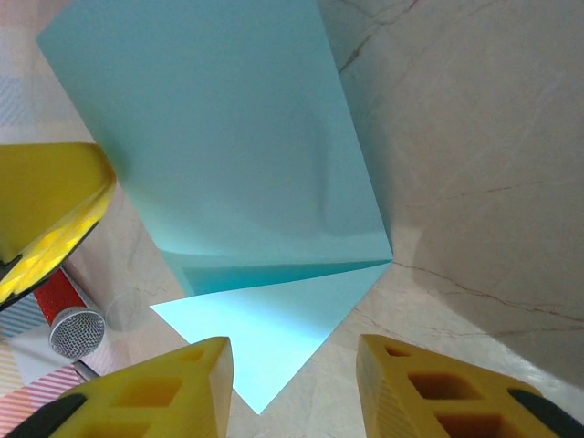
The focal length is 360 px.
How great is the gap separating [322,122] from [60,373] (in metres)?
0.753

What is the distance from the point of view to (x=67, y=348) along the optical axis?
35.8 cm

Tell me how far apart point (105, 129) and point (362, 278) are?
0.340 feet

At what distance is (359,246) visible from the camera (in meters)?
0.114

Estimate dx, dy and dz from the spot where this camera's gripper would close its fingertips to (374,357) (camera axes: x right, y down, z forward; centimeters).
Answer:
(1.7, -0.6, -1.7)

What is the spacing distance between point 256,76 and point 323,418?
14.1cm

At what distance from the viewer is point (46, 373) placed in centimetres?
63.0

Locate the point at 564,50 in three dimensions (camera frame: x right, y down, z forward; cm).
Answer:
(5.3, -3.2, 6.8)

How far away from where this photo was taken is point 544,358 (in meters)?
0.086

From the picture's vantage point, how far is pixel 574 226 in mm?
75

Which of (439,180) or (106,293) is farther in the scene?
(106,293)

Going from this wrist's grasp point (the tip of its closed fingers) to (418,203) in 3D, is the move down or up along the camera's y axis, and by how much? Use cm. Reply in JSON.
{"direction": "up", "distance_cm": 4.0}

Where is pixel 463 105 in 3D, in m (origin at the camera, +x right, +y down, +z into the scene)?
(0.041, -0.027, 0.083)

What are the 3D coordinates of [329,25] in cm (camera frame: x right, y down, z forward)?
(1.2, -5.5, 10.1)

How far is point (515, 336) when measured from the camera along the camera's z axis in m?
0.089

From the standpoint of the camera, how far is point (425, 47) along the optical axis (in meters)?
0.085

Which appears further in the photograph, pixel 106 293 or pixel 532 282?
pixel 106 293

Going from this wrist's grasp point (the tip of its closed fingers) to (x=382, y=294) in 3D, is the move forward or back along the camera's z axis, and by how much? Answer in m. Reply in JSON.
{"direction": "forward", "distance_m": 0.022}

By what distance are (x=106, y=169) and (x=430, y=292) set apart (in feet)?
0.360

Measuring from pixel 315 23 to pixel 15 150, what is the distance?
9.3cm

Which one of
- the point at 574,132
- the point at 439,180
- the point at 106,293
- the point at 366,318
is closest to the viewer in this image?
the point at 574,132

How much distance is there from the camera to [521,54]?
2.86 inches

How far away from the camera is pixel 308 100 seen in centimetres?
10.2

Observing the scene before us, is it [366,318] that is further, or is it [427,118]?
[366,318]

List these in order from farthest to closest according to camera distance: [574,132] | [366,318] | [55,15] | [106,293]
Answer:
1. [106,293]
2. [55,15]
3. [366,318]
4. [574,132]

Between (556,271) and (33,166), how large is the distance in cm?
13.9

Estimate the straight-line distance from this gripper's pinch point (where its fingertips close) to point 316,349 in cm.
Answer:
5.2
